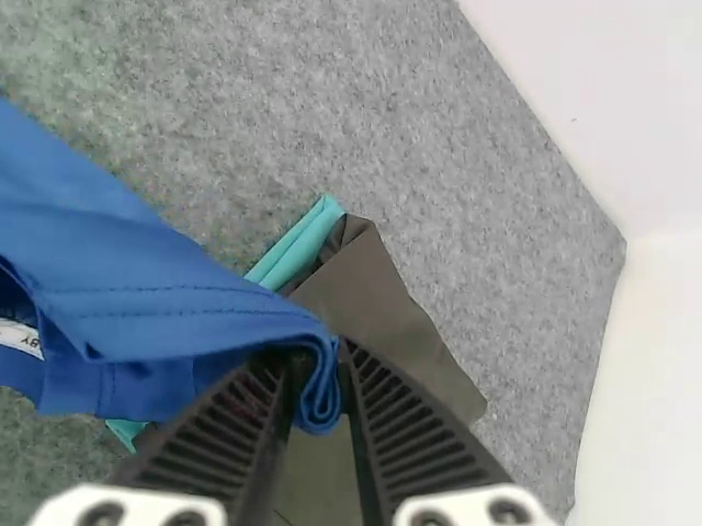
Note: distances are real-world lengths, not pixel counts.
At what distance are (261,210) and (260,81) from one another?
7.7 centimetres

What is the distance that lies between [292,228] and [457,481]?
22.8 centimetres

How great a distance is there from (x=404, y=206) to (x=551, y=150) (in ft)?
0.724

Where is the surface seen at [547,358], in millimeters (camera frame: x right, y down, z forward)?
(175, 90, 469)

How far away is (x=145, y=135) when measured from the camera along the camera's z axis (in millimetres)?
248

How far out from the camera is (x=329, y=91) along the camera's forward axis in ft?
1.056

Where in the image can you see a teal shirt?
(294,250)

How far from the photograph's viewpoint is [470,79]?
42.0 centimetres

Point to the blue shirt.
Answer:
(111, 285)

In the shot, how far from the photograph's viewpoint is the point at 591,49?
0.413 m

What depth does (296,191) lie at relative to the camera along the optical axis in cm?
30.1

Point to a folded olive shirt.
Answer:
(384, 318)

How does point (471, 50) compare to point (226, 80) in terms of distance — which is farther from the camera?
point (471, 50)

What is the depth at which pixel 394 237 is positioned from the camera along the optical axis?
13.84 inches

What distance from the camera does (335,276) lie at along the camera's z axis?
0.274 m

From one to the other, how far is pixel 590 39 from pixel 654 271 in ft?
0.911

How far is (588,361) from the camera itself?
51.8 centimetres

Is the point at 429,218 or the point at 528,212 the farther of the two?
the point at 528,212

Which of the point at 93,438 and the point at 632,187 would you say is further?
the point at 632,187

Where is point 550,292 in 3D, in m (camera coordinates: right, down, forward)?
(0.181, 0.028, 0.478)
